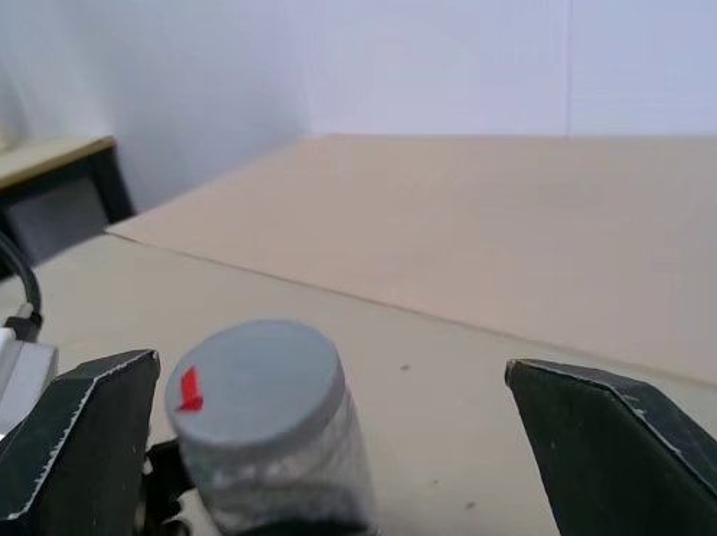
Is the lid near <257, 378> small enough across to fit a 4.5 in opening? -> yes
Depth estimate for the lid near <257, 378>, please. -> 6.9 in
